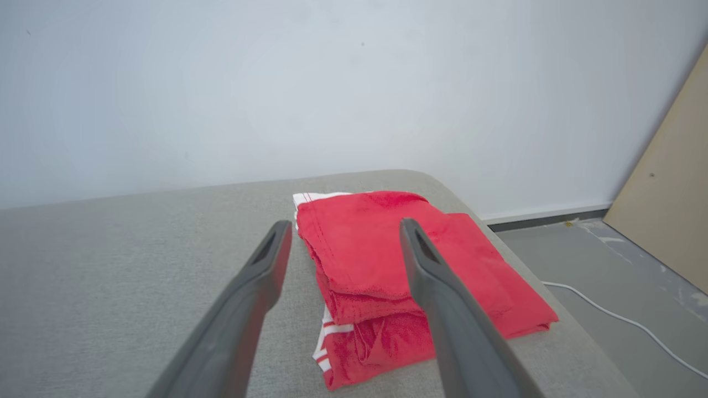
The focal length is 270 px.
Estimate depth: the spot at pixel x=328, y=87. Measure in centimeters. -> 53.8 centimeters
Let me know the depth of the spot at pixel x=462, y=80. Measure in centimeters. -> 57.9 centimeters
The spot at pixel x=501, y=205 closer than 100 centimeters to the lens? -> yes
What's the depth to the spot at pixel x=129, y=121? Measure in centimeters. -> 50.5 centimeters
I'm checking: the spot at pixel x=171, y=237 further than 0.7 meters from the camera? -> no
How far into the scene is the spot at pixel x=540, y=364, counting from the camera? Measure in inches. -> 9.0 inches
